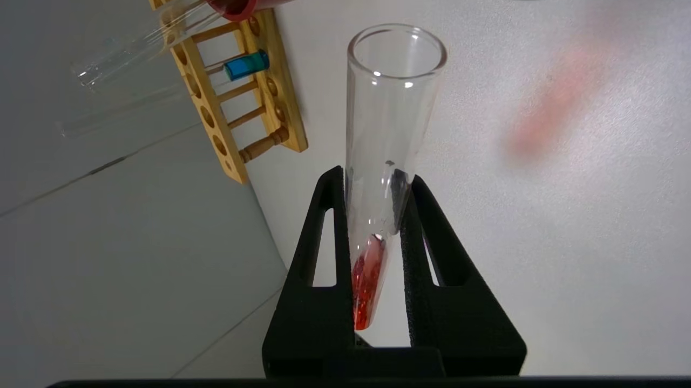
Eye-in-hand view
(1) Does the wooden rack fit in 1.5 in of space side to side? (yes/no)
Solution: No.
